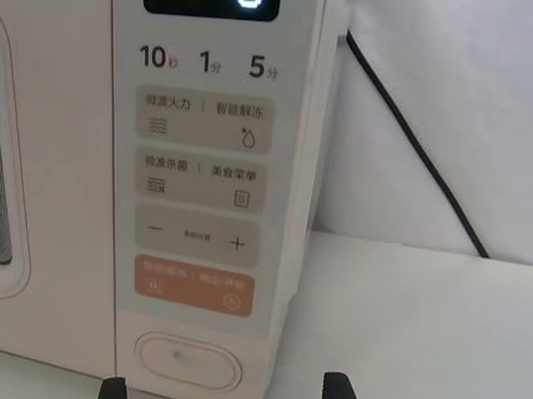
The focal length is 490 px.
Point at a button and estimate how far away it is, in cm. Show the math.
Pixel: (172, 358)
Opposite edges: (135, 348), (240, 375)
Size in the image = √((240 − 135)² + (375 − 348)²) = 108 px
Actual size ≈ 5.6 cm
Depth = focal length × actual size ÷ size in the image = 490 × 5.6 ÷ 108 = 25.4 cm
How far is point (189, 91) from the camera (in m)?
0.20
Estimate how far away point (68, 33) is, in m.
0.20
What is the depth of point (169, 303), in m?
0.24
